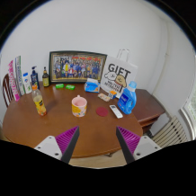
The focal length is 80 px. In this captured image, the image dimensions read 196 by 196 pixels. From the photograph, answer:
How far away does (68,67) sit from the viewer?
2.401 feet

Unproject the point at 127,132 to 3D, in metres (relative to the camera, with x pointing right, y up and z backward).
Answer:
(0.049, -0.058, -0.116)

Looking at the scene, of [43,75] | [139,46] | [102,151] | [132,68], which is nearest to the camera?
[102,151]

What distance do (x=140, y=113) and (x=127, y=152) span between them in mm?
781

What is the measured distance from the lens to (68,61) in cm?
70.3

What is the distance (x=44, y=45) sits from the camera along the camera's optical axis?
20.88 inches

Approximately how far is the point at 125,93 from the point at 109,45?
23.77 inches

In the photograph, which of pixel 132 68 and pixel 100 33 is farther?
pixel 100 33

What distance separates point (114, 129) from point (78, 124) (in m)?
0.224

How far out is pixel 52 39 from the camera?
53.2 cm

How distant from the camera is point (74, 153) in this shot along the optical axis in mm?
297

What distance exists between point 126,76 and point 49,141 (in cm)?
66.2

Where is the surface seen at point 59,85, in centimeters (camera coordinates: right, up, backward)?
(-38.0, 12.9, -71.0)

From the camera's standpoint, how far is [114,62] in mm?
643

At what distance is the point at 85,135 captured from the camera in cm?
39.4

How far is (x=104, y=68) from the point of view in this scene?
0.732 m

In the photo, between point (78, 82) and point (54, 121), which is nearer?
point (54, 121)

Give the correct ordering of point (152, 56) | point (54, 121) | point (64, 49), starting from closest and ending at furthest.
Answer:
point (54, 121), point (64, 49), point (152, 56)

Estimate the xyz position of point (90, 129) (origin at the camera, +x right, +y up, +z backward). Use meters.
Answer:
(-0.044, -0.185, -0.429)

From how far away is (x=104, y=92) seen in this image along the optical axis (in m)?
0.802

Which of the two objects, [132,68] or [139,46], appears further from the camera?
[139,46]

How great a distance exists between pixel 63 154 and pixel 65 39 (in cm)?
90.0

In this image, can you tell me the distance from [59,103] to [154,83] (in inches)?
58.91
